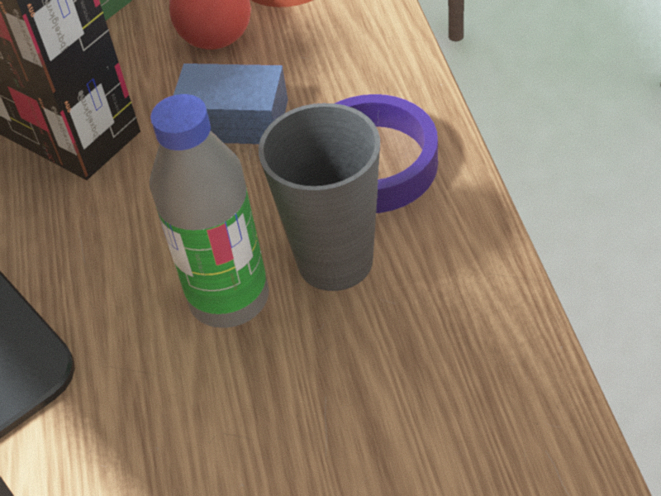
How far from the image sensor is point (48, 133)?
2.471ft

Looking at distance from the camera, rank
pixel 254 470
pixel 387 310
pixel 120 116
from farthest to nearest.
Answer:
pixel 120 116 > pixel 387 310 > pixel 254 470

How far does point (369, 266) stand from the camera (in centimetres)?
68.8

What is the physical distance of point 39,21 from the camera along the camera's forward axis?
66.8 cm

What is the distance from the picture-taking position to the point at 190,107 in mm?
571

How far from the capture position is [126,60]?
0.853 m

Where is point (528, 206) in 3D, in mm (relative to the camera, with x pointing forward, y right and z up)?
(1637, 305, 64)

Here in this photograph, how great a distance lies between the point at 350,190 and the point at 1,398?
0.813ft

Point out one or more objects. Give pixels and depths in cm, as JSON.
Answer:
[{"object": "block", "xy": [236, 97], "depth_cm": 76.1}]

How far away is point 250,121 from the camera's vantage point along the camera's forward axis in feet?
2.495

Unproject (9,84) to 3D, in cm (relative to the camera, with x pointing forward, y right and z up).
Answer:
(73.6, -22.2, 11.3)

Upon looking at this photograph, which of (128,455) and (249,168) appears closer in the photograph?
(128,455)

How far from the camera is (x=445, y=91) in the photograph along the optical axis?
0.796 metres

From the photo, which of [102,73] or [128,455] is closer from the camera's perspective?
[128,455]

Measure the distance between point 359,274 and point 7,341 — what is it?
0.742ft

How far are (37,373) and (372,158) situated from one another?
0.245 meters

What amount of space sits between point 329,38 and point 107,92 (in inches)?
7.61

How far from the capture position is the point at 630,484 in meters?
0.582
